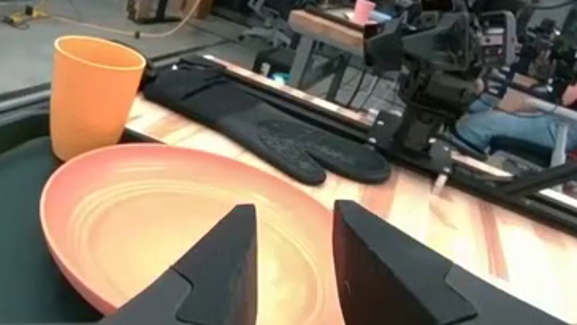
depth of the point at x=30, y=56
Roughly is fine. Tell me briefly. I'd estimate 115in.
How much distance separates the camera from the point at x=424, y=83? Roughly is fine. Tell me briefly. Maybe 28in.
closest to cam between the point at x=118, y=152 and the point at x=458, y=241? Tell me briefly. The closer one is the point at x=118, y=152.
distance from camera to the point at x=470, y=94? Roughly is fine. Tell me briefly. I'd estimate 28in.
